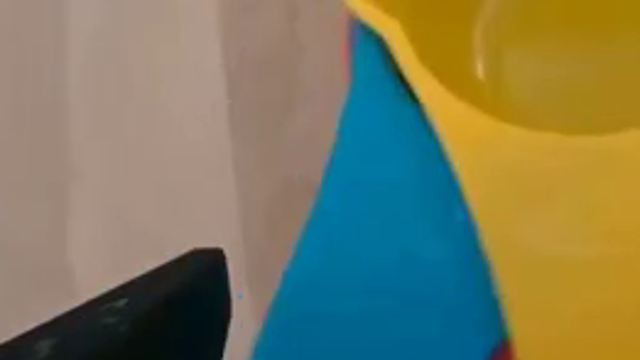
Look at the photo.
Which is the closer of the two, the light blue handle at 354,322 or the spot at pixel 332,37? light blue handle at 354,322
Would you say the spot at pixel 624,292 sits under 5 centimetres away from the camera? No.
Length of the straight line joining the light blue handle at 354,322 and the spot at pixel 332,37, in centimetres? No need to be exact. 10
